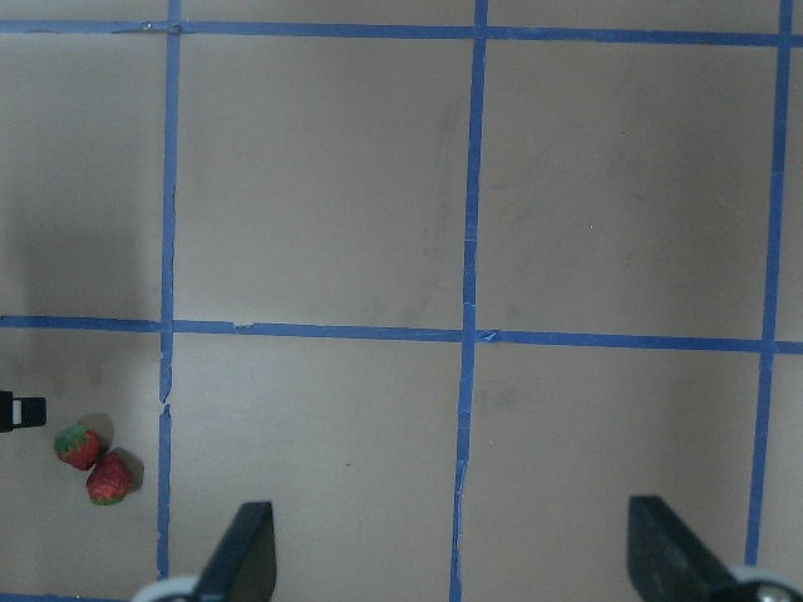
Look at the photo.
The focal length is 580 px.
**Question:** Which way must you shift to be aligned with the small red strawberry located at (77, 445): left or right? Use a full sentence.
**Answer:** Relative to the end effector, the small red strawberry located at (77, 445) falls on the left.

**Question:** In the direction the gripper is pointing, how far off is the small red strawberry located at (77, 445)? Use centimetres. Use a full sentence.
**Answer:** The forward offset of the small red strawberry located at (77, 445) from the gripper's fingertips along the gripper's pointing direction is 29.3 cm.

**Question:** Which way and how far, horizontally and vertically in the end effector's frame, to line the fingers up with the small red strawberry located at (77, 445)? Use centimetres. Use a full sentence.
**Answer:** The sideways and vertical offset from the gripper's axis to the small red strawberry located at (77, 445) is 27.6 cm left and 8.8 cm down.

